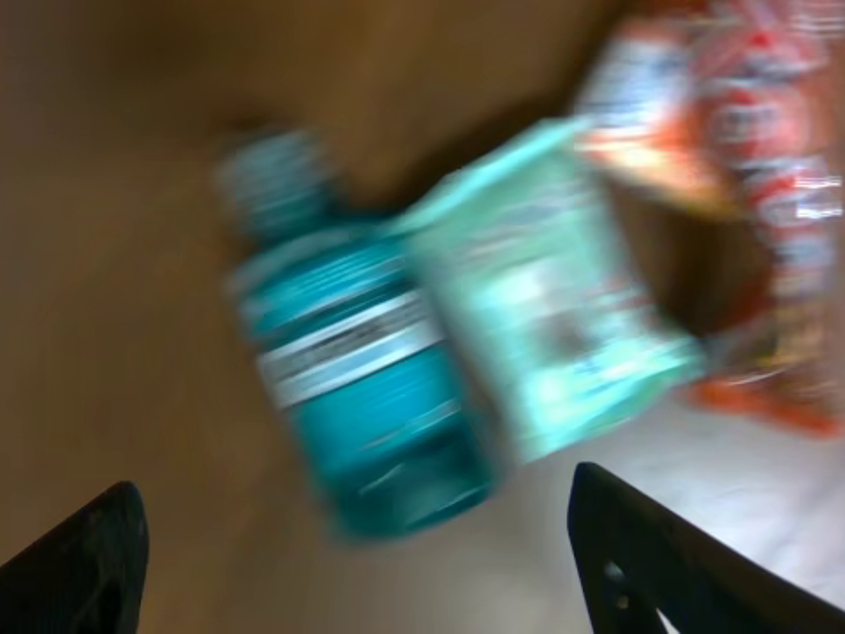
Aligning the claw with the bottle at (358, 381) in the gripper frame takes 5mm to the right and 49mm down.
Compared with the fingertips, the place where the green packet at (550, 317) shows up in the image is higher.
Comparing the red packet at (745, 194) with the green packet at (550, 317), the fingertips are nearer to the green packet.
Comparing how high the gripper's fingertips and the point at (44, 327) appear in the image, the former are lower.
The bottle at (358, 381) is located 135mm from the end effector's fingertips.
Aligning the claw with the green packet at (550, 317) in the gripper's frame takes 80mm to the right and 23mm down.
